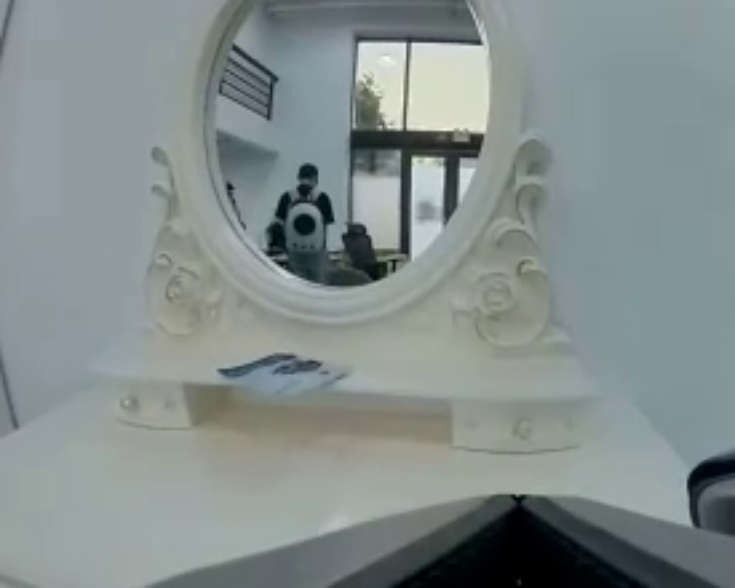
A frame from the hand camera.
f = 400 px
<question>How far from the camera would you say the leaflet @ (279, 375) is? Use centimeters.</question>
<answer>Somewhere near 54.9 cm.</answer>
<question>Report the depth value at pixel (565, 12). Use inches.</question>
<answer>I'd estimate 19.1 in.</answer>
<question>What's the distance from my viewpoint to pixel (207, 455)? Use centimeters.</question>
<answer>Somewhere near 54.1 cm.</answer>
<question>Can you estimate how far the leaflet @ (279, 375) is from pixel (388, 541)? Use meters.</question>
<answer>approx 0.488 m</answer>
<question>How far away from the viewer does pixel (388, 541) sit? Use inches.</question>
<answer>The camera is 3.1 in from pixel (388, 541).</answer>
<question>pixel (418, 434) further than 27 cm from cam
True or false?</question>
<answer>true</answer>
